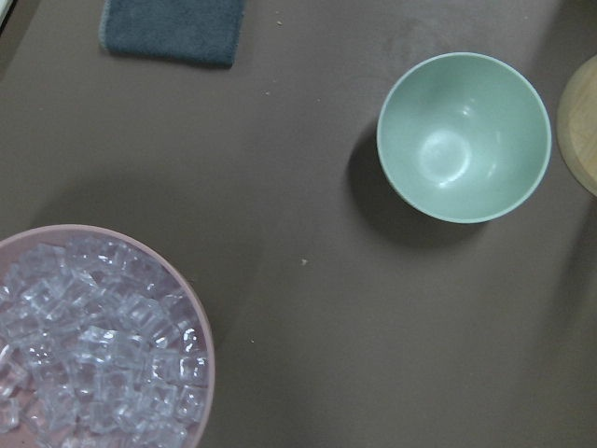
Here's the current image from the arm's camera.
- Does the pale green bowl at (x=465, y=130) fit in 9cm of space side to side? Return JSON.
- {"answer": false}
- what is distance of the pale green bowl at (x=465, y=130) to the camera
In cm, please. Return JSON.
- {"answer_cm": 37.8}
